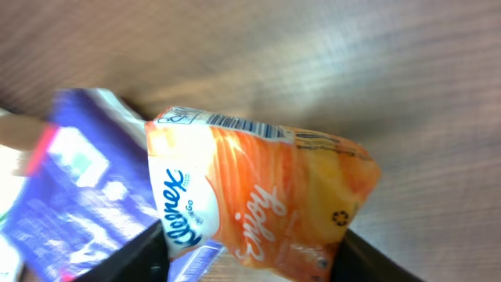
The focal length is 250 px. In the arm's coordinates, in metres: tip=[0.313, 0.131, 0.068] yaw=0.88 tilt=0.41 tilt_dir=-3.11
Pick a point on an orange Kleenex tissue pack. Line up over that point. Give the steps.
Orange Kleenex tissue pack: pixel (263, 186)
Spot straight below the gripper: (247, 233)
Offset right in the picture ≈ 0.010 m
Offset up in the picture ≈ 0.024 m
Picture right, in the arm's axes = (cos(yaw), sin(yaw)) = (cos(0.88), sin(0.88)) = (0.637, 0.771)
Picture up, in the arm's axes = (-sin(yaw), cos(yaw)) = (-0.771, 0.637)
Move = offset right × picture right + offset up × picture up = 0.010 × (0.637, 0.771) + 0.024 × (-0.771, 0.637) = (-0.012, 0.023) m
Goal = tip + move = (0.313, 0.131) + (-0.012, 0.023) = (0.301, 0.154) m
Length of the move = √((-0.012)² + 0.023²) = 0.026 m
Lined up before the move (within 0.02 m)? 0.026 ≥ 0.02, so no
